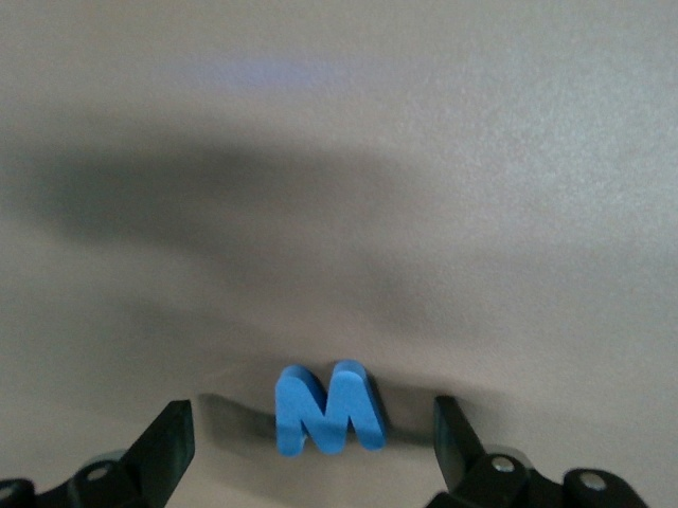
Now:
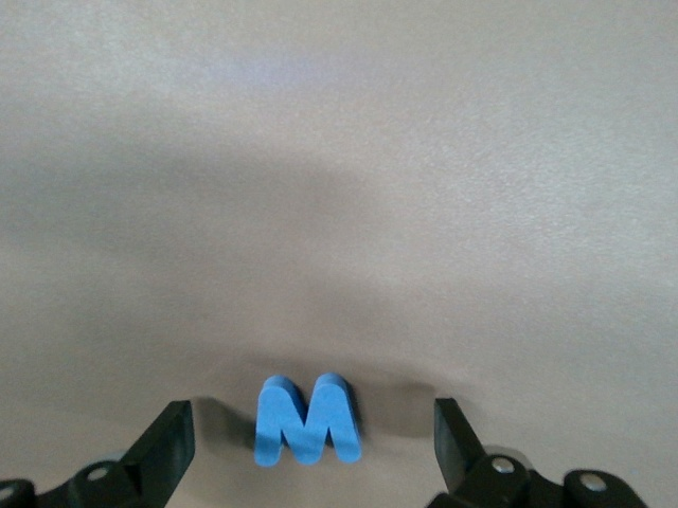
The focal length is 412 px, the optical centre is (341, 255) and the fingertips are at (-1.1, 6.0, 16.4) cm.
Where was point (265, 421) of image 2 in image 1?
[284, 412]
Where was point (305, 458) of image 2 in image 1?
[329, 448]
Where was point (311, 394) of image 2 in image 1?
[329, 383]
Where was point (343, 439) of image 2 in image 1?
[366, 428]
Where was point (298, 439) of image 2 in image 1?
[319, 429]
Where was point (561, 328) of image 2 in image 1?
[599, 297]
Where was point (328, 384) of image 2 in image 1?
[345, 372]
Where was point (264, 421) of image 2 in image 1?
[283, 412]
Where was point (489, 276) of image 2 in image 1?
[510, 246]
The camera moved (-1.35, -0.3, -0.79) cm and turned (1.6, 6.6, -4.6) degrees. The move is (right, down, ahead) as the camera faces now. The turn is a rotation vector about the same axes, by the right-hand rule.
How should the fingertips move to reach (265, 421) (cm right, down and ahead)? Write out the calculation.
Match in image 1: (284, 412)
Lens distortion: small
Corrected for the turn = (284, 412) rotated by (-1.6, -6.6, 4.6) degrees = (220, 422)
Parallax in x = 220 − 265 = -45 px
Pixels from centre = 220 − 341 = -121 px
Depth = (focal length × move right − pixels from centre × move ahead) ÷ parallax = (412 × (-1.35) − (-121) × (-0.79)) ÷ (-45) = (-556.2 − 95.59) ÷ (-45) = -651.79 ÷ (-45) = 14.5 cm
Right of the camera = (x − centre x) × depth ÷ focal length = (265 − 341) × 14.5 ÷ 412 = -2.7 cm
Down from the camera = (y − centre y) × depth ÷ focal length = (421 − 255) × 14.5 ÷ 412 = 5.8 cm
Offset = (right, down, depth) − fingertips = (-2.7, 5.8, 14.5) − (-1.1, 6.0, 16.4) = (-1.6, -0.2, -1.9) cm
Between the fingers? yes
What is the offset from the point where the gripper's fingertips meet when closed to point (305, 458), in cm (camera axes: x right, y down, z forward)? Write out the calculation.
Match in image 1: (329, 448)
Lens distortion: small
Corrected for the turn = (329, 448) rotated by (-1.6, -6.6, 4.6) degrees = (264, 461)
Parallax in x = 264 − 305 = -41 px
Pixels from centre = 264 − 341 = -77 px
Depth = (focal length × move right − pixels from centre × move ahead) ÷ parallax = (412 × (-1.35) − (-77) × (-0.79)) ÷ (-41) = (-556.2 − 60.83) ÷ (-41) = -617.03 ÷ (-41) = 15.0 cm
Right of the camera = (x − centre x) × depth ÷ focal length = (305 − 341) × 15.0 ÷ 412 = -1.3 cm
Down from the camera = (y − centre y) × depth ÷ focal length = (458 − 255) × 15.0 ÷ 412 = 7.4 cm
Offset = (right, down, depth) − fingertips = (-1.3, 7.4, 15.0) − (-1.1, 6.0, 16.4) = (-0.2, 1.4, -1.4) cm
Between the fingers? maybe
